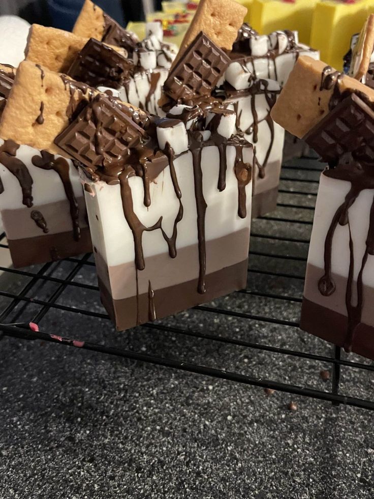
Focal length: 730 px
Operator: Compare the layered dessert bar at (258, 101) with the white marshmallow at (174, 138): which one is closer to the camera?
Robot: the white marshmallow
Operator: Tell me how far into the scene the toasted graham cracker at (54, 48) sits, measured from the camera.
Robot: 14.7 inches
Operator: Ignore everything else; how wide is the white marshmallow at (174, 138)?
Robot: 0.6 inches
